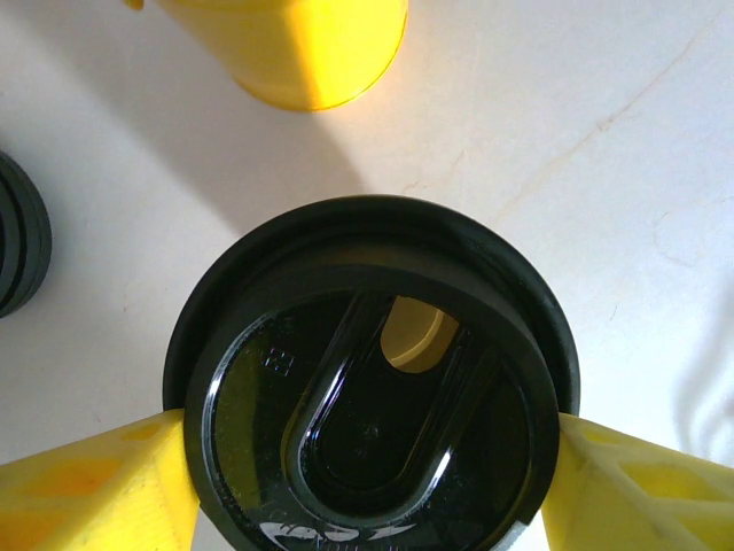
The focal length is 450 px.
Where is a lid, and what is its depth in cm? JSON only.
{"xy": [373, 370], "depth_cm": 9.0}
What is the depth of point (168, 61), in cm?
21.2
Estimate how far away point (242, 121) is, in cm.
21.3
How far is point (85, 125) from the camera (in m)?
0.218
